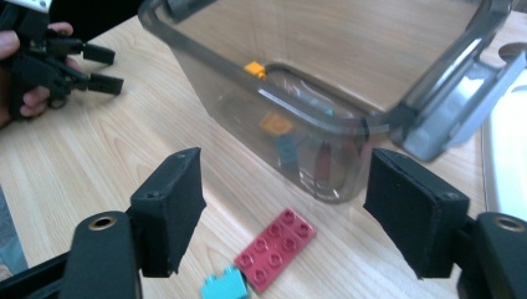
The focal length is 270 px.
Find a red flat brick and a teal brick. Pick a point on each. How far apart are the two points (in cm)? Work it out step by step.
Red flat brick: at (276, 247), depth ≈ 21.1 cm
Teal brick: at (224, 285), depth ≈ 19.6 cm
Gap in the image plane ≈ 4.5 cm
Depth gap = 21.1 - 19.6 = 1.5 cm
Straight-line distance = √(gap in the image plane² + depth gap²) = √(4.5² + 1.5²) = 4.7 cm
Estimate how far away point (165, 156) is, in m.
0.29
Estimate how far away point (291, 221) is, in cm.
21.8
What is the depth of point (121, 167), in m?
0.30
